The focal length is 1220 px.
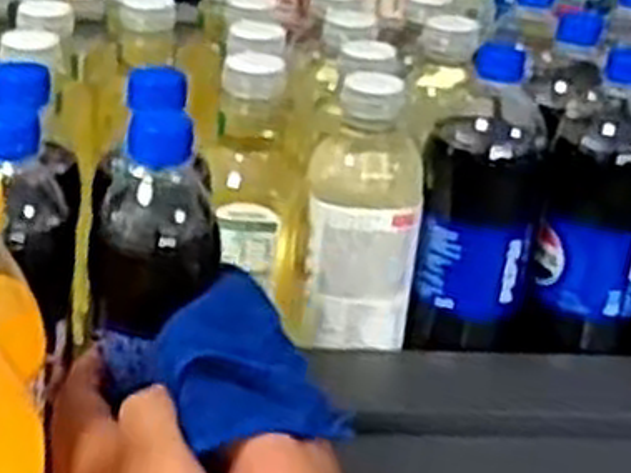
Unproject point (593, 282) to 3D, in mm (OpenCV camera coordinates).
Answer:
(178, 29, 830)

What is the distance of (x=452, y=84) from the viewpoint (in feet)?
2.988

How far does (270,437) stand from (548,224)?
14.83 inches

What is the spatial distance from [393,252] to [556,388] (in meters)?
0.142

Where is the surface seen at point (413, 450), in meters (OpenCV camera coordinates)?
(0.059, 0.133, 0.788)

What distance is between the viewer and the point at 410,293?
2.716 ft

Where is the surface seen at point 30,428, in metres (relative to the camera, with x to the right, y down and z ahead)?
(-0.095, 0.064, 0.404)

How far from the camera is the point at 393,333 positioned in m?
0.824

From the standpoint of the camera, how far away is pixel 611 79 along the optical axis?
79.8 cm

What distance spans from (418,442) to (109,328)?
282mm

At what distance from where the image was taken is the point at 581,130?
81.3cm

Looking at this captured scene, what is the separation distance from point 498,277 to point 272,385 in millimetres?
327

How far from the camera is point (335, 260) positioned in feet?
2.597

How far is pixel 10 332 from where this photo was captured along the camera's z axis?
0.460 meters

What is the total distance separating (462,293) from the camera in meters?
0.825

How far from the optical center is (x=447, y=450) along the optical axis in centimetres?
78.3
